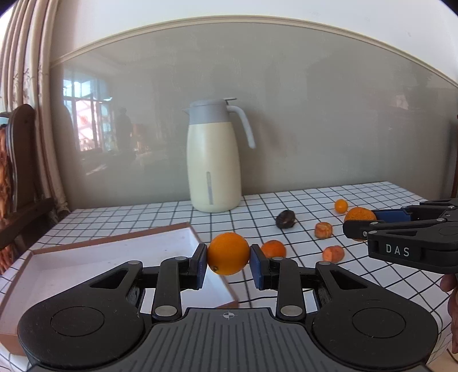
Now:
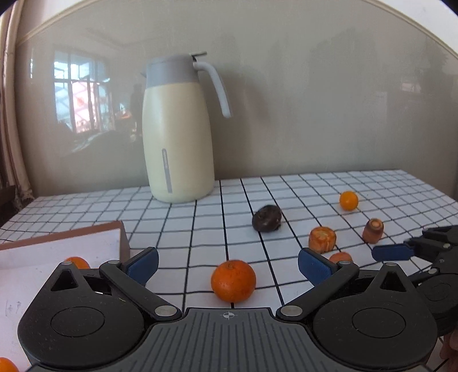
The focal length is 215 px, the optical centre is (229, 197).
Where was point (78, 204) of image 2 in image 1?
[124, 214]
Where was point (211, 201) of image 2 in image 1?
[241, 210]
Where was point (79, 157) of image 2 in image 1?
[119, 176]
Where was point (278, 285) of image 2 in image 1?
[299, 256]
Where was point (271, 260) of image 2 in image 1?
[292, 244]
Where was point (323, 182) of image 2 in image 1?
[322, 194]
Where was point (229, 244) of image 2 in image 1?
[262, 236]
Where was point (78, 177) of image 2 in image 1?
[117, 192]
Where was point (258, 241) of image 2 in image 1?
[281, 234]
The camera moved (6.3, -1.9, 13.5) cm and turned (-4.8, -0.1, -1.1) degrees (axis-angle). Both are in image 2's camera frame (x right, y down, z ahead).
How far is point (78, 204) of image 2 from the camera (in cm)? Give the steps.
Match in image 1: (124, 214)
Lens distortion: too large to triangulate
Depth ≈ 40.6 cm
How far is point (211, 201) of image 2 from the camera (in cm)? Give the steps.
Match in image 1: (241, 210)
Lens distortion: small
With the camera's turn undone = (241, 210) rotated by (4.8, 0.1, 1.1) degrees = (241, 192)
Shift in x = 241 - 211 = 30 px
Pixels from centre = 241 - 229 = 12 px
Depth = (focal length * move right - pixels from centre * move ahead) / shift = (215 * 6.3 - 12 * 13.5) / 30 = (1354.5 - 162) / 30 = 1192.5 / 30 = 39.8 cm
